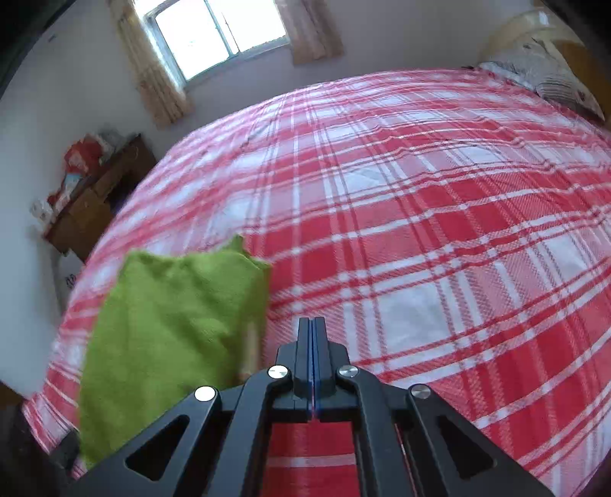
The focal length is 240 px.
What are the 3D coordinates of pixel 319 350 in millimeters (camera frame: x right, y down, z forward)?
(5, 36, 93)

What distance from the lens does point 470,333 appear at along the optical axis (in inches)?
4.65

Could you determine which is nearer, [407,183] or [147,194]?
[407,183]

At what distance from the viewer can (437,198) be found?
0.193m

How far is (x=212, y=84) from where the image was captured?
1.329 metres

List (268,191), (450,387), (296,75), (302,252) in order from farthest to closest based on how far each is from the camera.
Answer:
(296,75)
(268,191)
(302,252)
(450,387)

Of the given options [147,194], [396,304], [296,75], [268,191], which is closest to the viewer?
[396,304]

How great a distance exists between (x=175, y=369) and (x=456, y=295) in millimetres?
198

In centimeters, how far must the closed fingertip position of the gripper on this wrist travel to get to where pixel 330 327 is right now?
3.1

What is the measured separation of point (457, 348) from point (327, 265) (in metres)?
0.116

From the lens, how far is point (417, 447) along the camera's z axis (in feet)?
0.156

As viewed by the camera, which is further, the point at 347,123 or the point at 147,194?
the point at 147,194

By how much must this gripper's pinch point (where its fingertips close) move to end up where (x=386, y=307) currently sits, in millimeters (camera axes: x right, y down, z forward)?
(52, -6, 21)

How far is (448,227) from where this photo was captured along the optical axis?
17.0 centimetres

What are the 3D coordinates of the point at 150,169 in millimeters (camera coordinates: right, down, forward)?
(-1413, -841, 1641)

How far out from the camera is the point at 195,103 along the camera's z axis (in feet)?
4.648

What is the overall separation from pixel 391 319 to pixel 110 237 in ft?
2.086

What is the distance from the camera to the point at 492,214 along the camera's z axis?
161mm

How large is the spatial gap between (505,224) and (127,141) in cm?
232.7

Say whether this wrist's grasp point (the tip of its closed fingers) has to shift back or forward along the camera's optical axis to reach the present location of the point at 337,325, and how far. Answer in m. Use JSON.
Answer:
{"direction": "forward", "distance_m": 0.025}

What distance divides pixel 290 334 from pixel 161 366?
100 mm

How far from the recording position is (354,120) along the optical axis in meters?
0.373

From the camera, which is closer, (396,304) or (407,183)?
(396,304)

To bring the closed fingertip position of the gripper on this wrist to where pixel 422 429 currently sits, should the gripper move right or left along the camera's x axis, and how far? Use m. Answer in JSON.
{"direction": "right", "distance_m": 0.032}

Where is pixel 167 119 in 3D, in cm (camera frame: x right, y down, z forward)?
(-113.6, -116.2, 139.6)

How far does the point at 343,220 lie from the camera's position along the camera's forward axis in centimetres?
21.4

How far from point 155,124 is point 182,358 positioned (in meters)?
2.120
